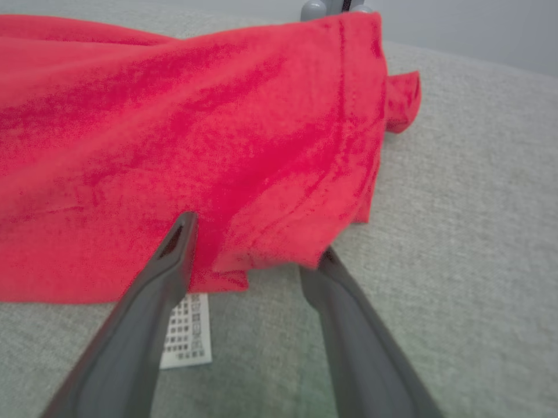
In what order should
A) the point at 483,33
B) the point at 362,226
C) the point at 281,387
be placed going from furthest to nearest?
1. the point at 483,33
2. the point at 362,226
3. the point at 281,387

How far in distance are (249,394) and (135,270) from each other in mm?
55

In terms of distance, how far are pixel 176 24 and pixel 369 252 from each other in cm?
20.1

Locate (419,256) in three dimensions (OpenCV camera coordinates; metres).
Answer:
(0.052, 0.018, 0.111)

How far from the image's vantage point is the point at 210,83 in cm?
11.1

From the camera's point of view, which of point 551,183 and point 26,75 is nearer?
point 26,75

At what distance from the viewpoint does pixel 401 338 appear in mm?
96

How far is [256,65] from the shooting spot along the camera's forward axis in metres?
0.114

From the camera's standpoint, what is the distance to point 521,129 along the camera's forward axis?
155 mm

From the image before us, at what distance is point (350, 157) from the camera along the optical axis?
11.0 centimetres

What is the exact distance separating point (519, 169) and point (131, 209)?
0.172m

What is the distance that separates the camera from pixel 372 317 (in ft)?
0.232

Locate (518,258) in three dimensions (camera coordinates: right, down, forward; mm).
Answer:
(91, 19, 115)

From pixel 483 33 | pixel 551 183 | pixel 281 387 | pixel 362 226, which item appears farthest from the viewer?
pixel 483 33

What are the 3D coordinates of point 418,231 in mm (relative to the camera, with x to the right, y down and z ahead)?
(54, 9, 117)

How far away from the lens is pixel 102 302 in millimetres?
93

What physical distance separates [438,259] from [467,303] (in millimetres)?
17

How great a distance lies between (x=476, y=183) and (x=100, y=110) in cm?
16.5

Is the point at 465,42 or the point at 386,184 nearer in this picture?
the point at 386,184

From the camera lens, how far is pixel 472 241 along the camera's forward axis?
4.61 inches

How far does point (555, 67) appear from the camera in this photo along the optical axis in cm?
40.8

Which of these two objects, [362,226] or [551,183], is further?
[551,183]

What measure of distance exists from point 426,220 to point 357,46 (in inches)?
3.01
